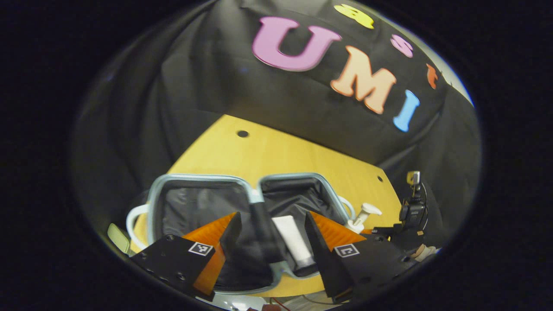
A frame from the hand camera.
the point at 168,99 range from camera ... 0.493 metres
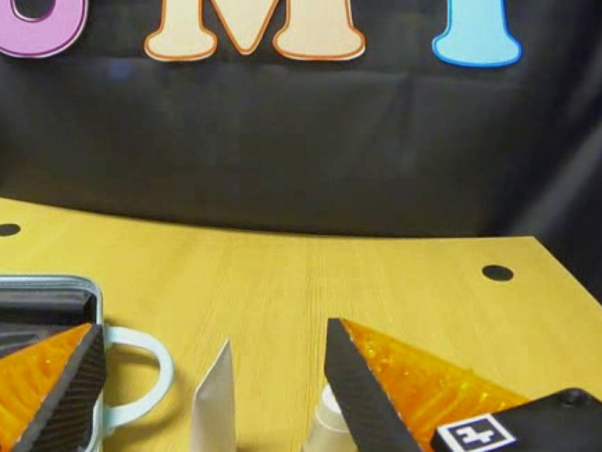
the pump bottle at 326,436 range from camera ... 0.309 metres
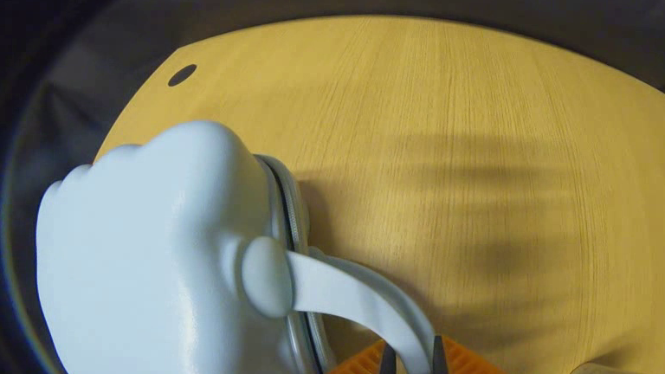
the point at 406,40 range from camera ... 0.327 metres
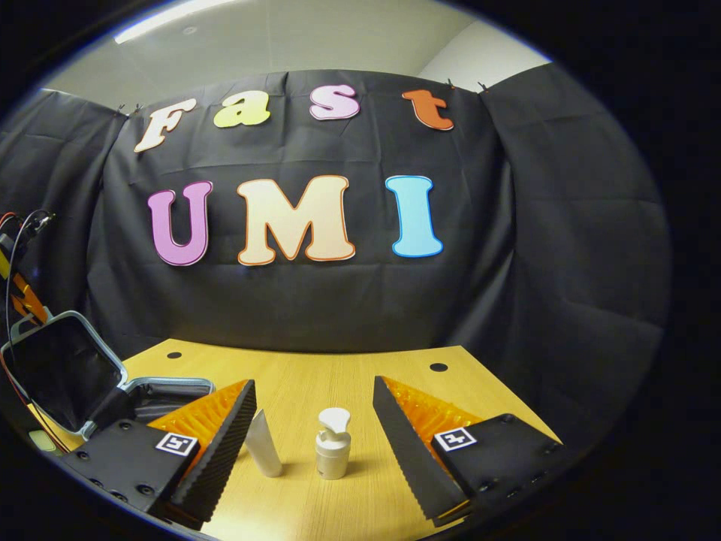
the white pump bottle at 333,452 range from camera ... 0.214 metres
